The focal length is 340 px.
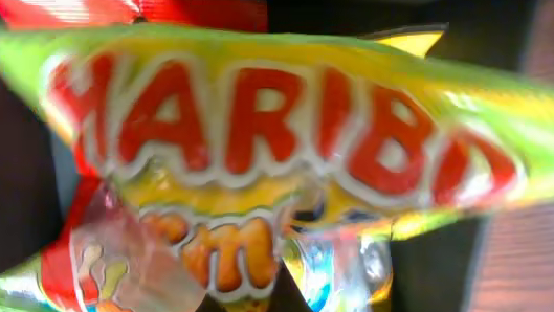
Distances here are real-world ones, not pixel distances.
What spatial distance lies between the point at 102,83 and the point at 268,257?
0.053 meters

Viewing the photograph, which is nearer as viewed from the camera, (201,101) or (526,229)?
(201,101)

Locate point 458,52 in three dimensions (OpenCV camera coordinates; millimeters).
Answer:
(72, -41, 138)

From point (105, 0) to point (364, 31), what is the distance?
12.2 cm

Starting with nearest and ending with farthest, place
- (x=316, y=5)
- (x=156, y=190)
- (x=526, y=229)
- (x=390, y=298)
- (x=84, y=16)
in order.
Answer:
(x=156, y=190), (x=84, y=16), (x=316, y=5), (x=390, y=298), (x=526, y=229)

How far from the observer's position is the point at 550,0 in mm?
186

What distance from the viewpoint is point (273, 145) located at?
74mm

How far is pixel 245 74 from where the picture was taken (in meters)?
0.075

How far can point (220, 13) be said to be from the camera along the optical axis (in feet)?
0.467

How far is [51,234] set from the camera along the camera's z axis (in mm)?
174

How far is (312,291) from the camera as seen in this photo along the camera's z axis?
118mm

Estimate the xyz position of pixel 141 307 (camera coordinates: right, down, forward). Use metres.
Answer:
(-0.046, 0.051, 0.113)

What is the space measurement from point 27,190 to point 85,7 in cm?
8.9

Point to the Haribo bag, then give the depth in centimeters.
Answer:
(267, 133), 7.4 centimeters

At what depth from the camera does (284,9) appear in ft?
0.530

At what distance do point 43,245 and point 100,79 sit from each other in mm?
138

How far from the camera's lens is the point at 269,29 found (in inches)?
6.39

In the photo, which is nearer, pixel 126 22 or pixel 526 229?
pixel 126 22
